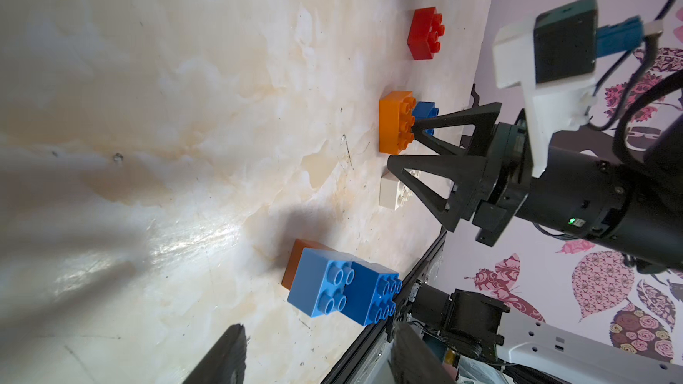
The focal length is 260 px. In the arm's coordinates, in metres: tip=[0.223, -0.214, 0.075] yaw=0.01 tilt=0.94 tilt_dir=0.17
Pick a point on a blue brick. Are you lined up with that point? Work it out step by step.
Blue brick: at (325, 273)
Where the gripper would land if lowered vertically: (219, 276)
Gap right in the image ≈ 0.039 m
Gap up in the image ≈ -0.004 m
Image right, in the arm's axes = (cos(yaw), sin(yaw)) = (cos(0.01), sin(0.01)) = (1.000, 0.010)
Image up, in the arm's axes = (-sin(yaw), cos(yaw)) = (-0.010, 1.000)
Move = gap right × image right + gap up × image up = 0.039 × (1.000, 0.010) + (-0.004) × (-0.010, 1.000) = (0.039, -0.004) m
Target = tip + move = (0.223, -0.214) + (0.039, -0.004) = (0.262, -0.218) m
Distance to move = √(0.039² + (-0.004)²) = 0.039 m
Lined up (within 0.02 m)? 0.039 ≥ 0.02, so no
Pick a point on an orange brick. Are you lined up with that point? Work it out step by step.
Orange brick: at (397, 105)
Where the gripper would land if lowered vertically: (219, 276)
Gap right in the image ≈ 0.173 m
Gap up in the image ≈ 0.073 m
Image right, in the arm's axes = (cos(yaw), sin(yaw)) = (cos(0.01), sin(0.01)) = (1.000, 0.010)
Image up, in the arm's axes = (-sin(yaw), cos(yaw)) = (-0.010, 1.000)
Move = gap right × image right + gap up × image up = 0.173 × (1.000, 0.010) + 0.073 × (-0.010, 1.000) = (0.172, 0.075) m
Target = tip + move = (0.223, -0.214) + (0.172, 0.075) = (0.395, -0.139) m
Distance to move = √(0.172² + 0.075²) = 0.188 m
Lined up (within 0.02 m)? 0.188 ≥ 0.02, so no
